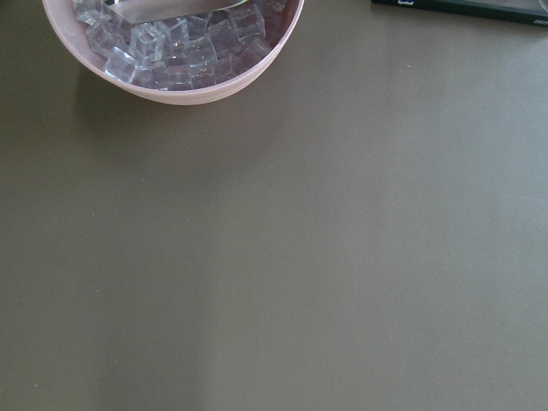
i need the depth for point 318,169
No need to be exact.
roughly 38 centimetres
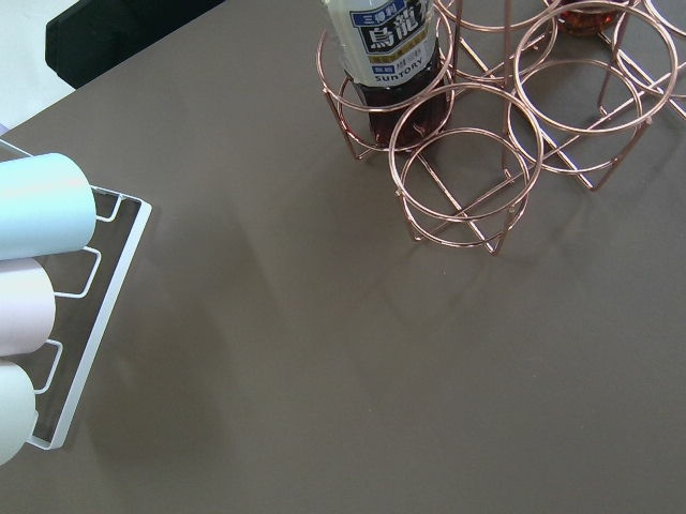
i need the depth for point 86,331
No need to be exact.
roughly 44 centimetres
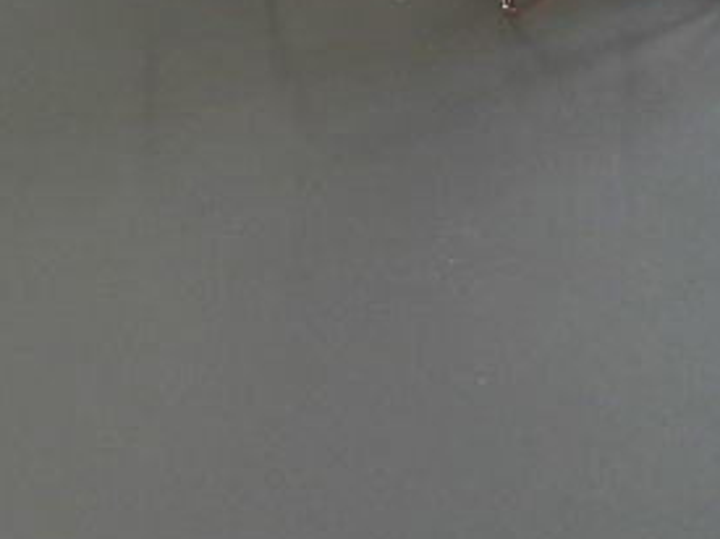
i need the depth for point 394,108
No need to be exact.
roughly 45 centimetres
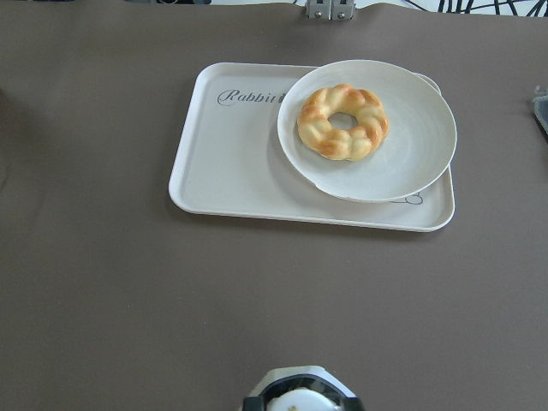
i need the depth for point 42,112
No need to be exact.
roughly 51 centimetres
